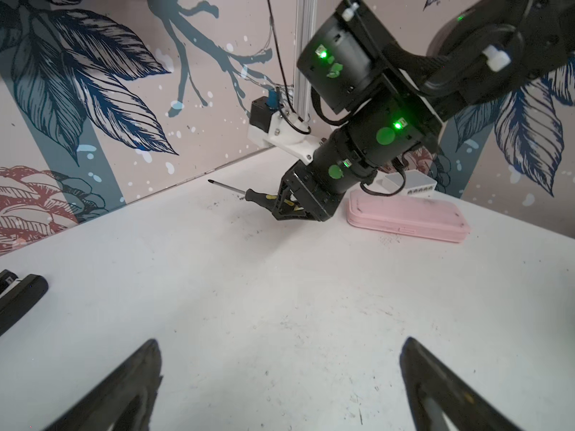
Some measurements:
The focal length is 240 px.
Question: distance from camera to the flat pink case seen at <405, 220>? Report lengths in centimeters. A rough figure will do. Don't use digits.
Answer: Forty-three centimetres.

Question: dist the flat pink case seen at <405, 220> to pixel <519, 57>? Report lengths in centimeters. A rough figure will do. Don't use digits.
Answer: Thirty centimetres.

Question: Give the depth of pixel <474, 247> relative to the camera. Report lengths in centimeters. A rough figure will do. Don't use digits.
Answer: Forty-three centimetres.

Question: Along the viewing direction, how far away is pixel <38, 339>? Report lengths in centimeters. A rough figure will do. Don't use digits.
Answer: Twenty-seven centimetres.

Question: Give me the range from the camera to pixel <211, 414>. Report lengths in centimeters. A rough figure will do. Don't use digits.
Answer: Twenty-three centimetres.

